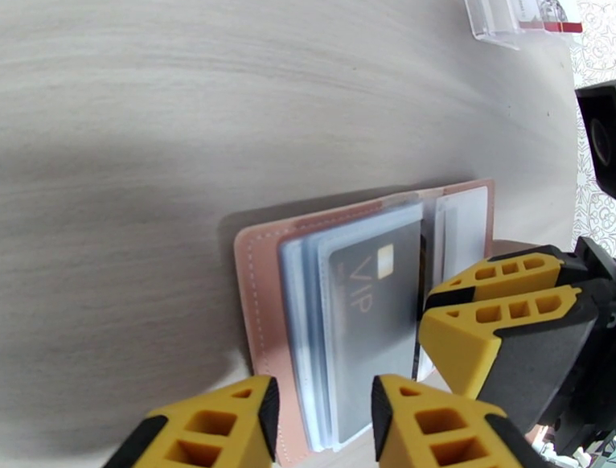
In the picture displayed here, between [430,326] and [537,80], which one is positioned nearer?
[430,326]

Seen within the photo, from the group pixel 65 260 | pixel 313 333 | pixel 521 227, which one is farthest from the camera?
pixel 521 227

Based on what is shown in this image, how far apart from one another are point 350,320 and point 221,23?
0.101m

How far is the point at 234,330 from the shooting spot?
0.100 m

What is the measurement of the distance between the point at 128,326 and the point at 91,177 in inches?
1.57

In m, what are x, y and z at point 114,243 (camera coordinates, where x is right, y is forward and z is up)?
(-0.048, 0.074, -0.002)

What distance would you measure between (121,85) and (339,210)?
7.5 centimetres

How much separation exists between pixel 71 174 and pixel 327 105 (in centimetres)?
8.2

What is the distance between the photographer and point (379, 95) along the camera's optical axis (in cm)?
12.2

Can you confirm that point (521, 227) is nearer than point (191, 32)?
No

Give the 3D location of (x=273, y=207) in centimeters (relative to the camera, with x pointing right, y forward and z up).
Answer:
(-1.0, 10.2, 0.8)

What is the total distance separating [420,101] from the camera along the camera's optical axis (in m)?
0.138

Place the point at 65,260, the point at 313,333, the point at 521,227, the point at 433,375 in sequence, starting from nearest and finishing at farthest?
the point at 65,260, the point at 313,333, the point at 433,375, the point at 521,227

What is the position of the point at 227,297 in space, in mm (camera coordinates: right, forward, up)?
(-24, 96, -18)

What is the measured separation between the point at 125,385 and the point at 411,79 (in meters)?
0.159

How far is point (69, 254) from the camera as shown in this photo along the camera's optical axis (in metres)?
0.067

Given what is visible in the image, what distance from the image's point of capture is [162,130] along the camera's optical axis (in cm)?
7.7

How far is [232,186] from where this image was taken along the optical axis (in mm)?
92

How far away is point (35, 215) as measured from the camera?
0.196 feet

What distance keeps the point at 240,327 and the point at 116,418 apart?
52mm

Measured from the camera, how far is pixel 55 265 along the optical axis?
64mm

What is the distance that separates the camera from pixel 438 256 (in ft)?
0.458

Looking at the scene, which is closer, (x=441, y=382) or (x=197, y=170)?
(x=197, y=170)
